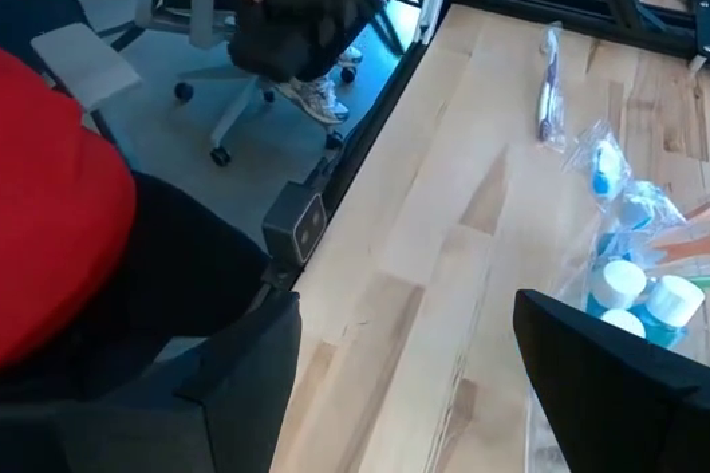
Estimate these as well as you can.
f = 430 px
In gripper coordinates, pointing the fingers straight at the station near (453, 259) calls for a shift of 5.4 cm right and 9.0 cm down.
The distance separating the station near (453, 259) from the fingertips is 25.3 cm.
